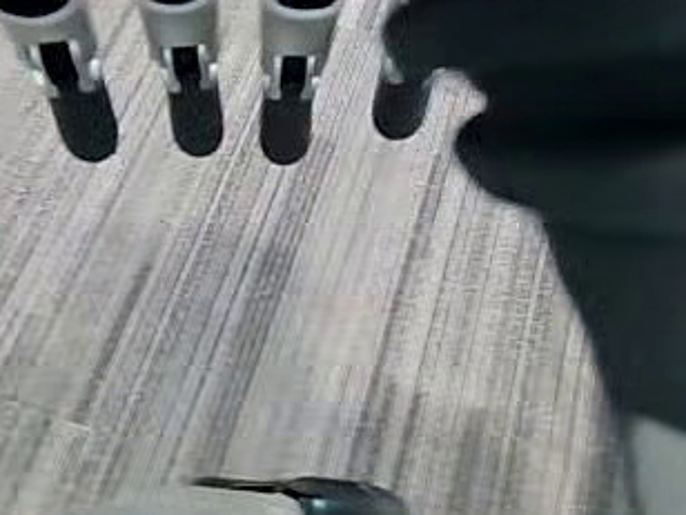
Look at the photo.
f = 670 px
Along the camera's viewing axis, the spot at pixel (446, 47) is 6.5 cm out.
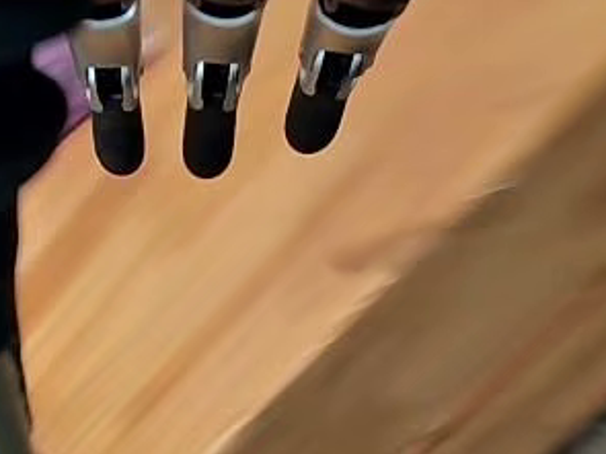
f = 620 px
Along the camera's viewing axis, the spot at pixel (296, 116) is 15.9 cm out.
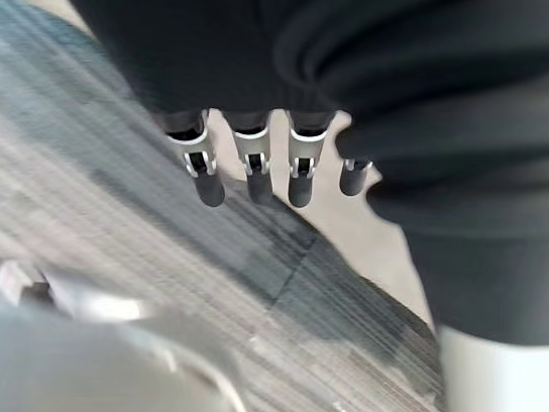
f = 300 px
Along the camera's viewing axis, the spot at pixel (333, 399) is 58.5 cm out.
